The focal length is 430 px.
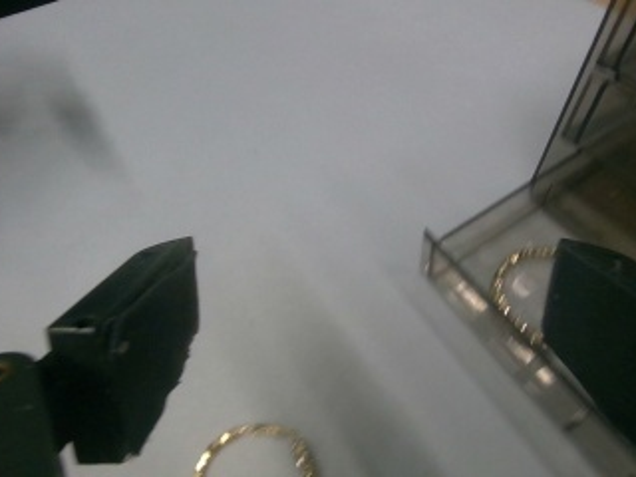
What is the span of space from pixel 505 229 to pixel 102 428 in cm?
17.7

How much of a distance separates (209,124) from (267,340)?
14.8cm

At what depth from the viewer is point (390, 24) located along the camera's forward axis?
0.309 metres

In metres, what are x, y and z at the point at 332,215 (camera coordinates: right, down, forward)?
(0.008, -0.011, 0.213)

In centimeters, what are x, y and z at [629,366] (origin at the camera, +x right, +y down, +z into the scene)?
(5.1, 2.1, 7.0)

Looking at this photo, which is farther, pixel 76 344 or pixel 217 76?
pixel 217 76

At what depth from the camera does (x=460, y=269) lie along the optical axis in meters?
0.157

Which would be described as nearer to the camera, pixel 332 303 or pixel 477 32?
pixel 332 303

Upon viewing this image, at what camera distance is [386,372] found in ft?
0.543

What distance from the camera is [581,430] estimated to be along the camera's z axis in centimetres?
14.1

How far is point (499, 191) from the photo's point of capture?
0.210m

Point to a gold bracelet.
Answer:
(515,289)

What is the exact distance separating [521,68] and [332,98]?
119 mm

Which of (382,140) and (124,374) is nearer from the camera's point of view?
(124,374)

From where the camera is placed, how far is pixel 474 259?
18.7 centimetres

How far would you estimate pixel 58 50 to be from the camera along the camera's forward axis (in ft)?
1.108

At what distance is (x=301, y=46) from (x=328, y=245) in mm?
172

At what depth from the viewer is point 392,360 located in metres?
0.168
